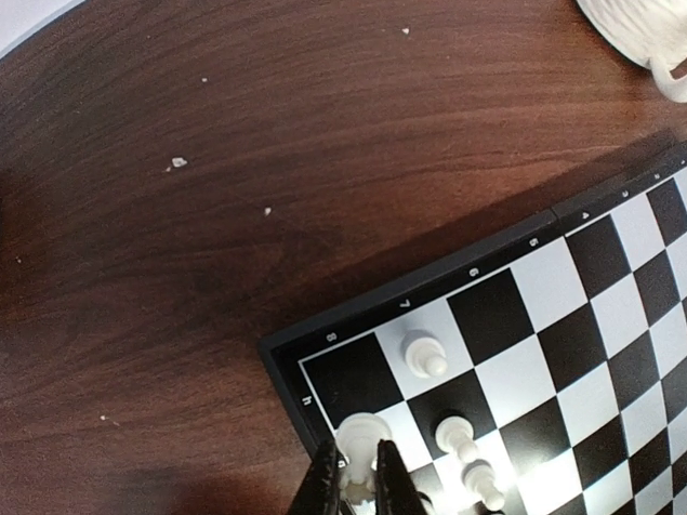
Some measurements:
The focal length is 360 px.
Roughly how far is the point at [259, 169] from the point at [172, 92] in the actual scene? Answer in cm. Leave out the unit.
7.4

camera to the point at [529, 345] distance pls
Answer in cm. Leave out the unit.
14.0

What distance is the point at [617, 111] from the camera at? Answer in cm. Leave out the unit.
16.6

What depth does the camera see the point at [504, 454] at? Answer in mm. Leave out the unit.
135

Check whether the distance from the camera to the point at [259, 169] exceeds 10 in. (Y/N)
N

